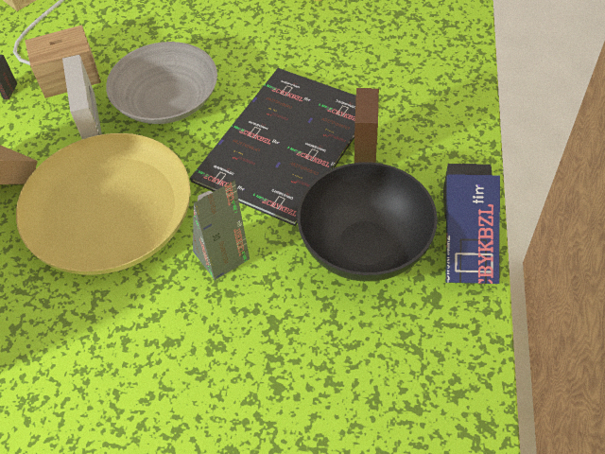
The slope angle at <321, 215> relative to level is 49°.
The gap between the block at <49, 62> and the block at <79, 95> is 1.6 cm.
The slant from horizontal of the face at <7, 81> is 90°.
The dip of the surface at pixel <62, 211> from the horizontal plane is 0°.
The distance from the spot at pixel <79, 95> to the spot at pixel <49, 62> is 9.7 cm.
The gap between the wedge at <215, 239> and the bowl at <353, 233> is 5.8 cm.
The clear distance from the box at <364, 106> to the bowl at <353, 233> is 3.0 cm.
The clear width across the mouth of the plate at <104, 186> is 20.3 cm.
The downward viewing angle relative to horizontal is 55°.
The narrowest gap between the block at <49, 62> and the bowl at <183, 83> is 3.1 cm.
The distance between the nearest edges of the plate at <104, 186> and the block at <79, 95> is 0.6 cm.
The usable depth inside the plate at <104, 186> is 2.3 cm.
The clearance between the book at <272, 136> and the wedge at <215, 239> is 4.2 cm.
